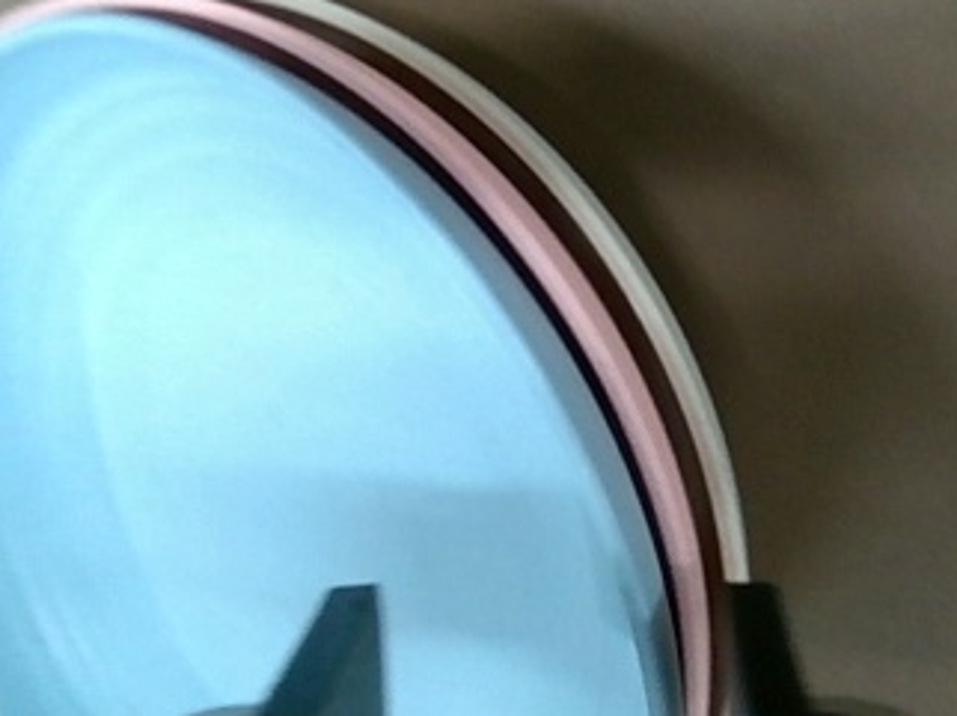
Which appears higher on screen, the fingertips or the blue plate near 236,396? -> In the photo, the blue plate near 236,396 appears higher than the fingertips.
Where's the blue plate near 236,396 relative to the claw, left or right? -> Pretty sure it's left.
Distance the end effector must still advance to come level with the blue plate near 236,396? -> It's 0.058 m.
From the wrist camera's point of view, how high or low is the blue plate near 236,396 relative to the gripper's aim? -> I'd say 0.020 m up.
